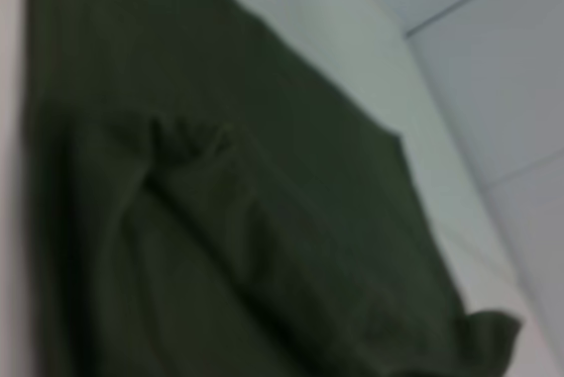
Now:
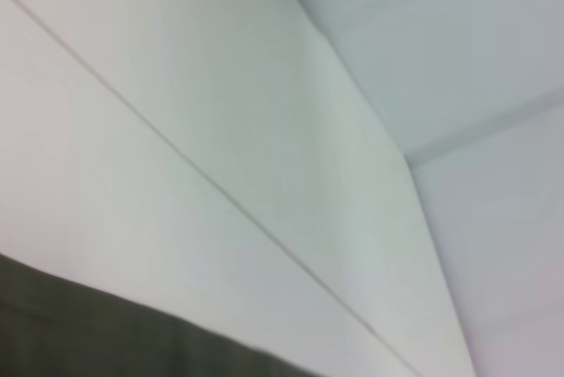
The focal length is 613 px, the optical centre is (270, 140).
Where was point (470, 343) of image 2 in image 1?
[486, 198]
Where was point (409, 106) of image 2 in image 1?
out of view
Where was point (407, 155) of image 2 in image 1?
[404, 20]
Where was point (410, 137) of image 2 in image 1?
[405, 1]
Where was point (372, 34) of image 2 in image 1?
out of view
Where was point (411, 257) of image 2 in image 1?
[418, 119]
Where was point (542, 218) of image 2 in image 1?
[550, 64]
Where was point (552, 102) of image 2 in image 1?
out of view
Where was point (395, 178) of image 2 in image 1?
[394, 44]
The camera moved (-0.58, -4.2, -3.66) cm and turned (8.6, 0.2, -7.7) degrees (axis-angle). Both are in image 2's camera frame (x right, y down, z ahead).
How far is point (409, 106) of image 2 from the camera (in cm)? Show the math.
In image 1: out of view, so can't triangulate
Depth by eye ≈ 112.2 cm
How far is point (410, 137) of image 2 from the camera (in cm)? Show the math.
In image 1: (405, 1)
Lens distortion: small
Corrected for the turn = (405, 1) rotated by (-8.6, -0.2, 7.7) degrees = (411, 114)
Shift in y = 114 − 137 = -23 px
Pixels from centre = 114 − 140 = -26 px
Depth = (focal length × move down − pixels from centre × move ahead) / shift = (613 × (-4.2) − (-26) × (-3.66)) / (-23) = (-2574.6 − 95.16) / (-23) = -2669.76 / (-23) = 116.1 cm
